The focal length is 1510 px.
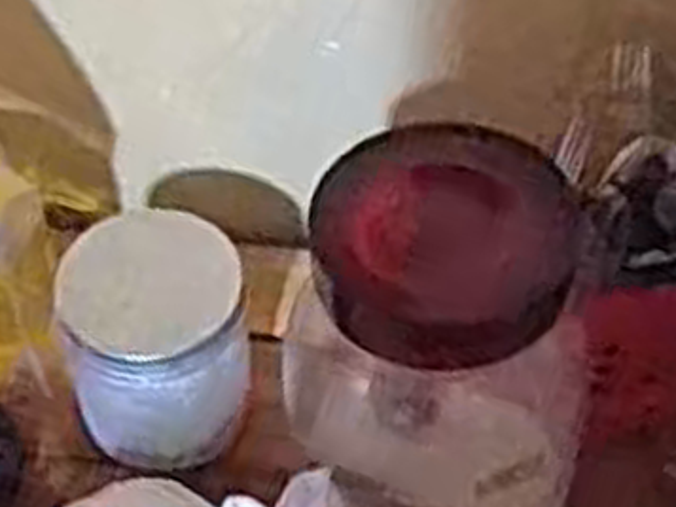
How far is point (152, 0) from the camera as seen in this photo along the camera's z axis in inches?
29.77

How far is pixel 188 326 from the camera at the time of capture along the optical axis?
2.309 feet

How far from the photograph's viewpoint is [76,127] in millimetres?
850

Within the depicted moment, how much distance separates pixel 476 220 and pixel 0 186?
0.714 ft

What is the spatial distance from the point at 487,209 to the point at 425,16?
0.555 ft

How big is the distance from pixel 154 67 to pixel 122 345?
16.3 centimetres

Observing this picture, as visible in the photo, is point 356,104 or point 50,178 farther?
point 50,178

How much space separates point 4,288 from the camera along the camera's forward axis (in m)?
0.704

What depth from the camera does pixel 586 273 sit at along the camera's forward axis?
0.673m

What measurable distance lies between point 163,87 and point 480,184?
9.93 inches

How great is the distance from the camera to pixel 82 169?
876 mm

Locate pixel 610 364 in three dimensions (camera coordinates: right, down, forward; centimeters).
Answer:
(12.8, 5.2, 72.3)

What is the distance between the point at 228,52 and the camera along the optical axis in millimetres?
772

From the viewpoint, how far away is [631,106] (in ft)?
2.417

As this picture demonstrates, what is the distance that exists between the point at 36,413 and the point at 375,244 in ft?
0.795

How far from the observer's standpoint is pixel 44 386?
746 mm

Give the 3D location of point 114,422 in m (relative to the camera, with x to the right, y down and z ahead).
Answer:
(-0.112, 0.085, 0.752)

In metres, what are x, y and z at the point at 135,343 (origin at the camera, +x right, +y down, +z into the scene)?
(-0.095, 0.042, 0.707)

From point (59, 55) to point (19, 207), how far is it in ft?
0.509
